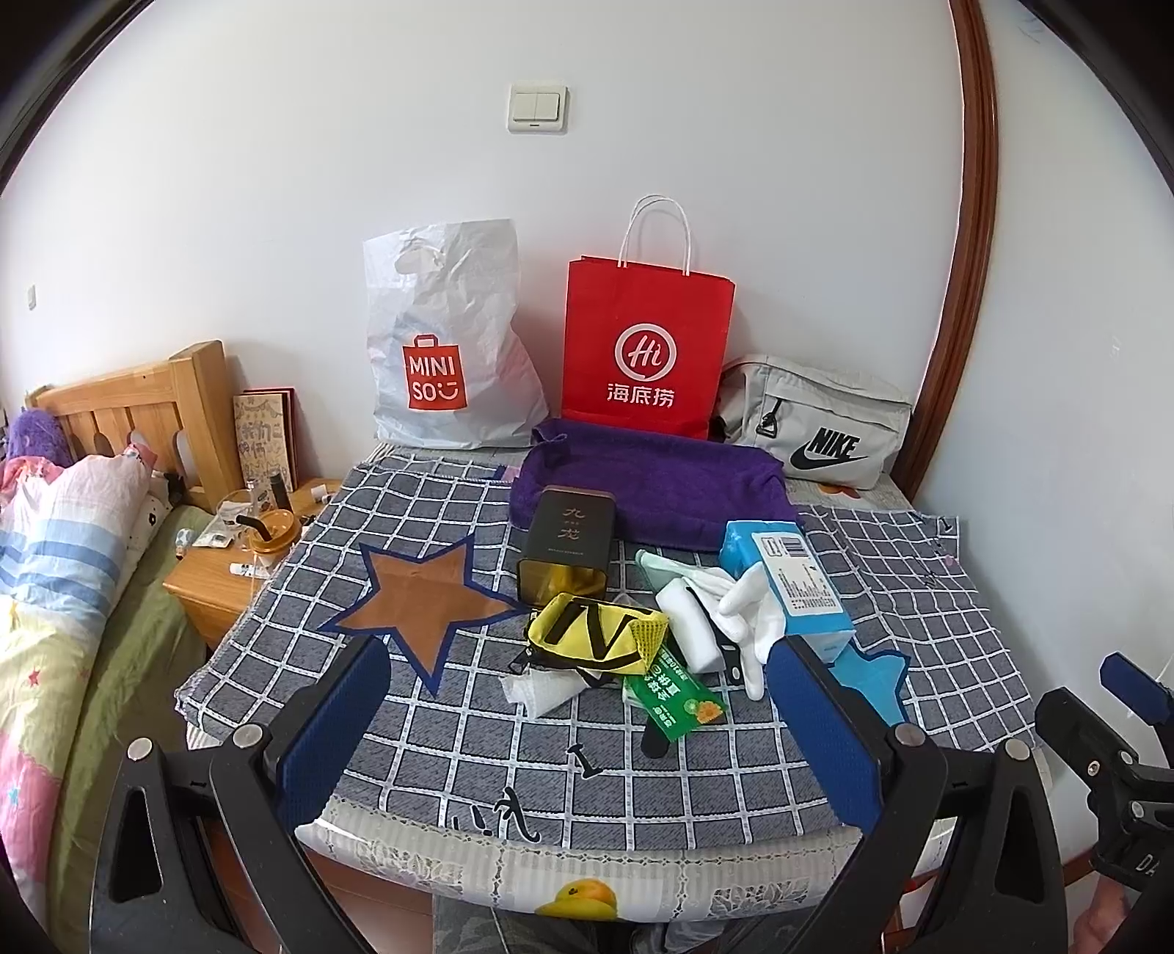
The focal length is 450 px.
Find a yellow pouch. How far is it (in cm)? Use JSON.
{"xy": [577, 630], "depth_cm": 35.8}
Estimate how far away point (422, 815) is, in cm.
24.5
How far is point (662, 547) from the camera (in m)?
0.507
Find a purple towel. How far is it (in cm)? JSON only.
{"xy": [674, 488], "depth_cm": 60.0}
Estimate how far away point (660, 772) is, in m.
0.296
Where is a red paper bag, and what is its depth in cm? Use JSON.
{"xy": [646, 329], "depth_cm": 57.9}
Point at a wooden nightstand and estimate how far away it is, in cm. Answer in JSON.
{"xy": [213, 597], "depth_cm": 55.3}
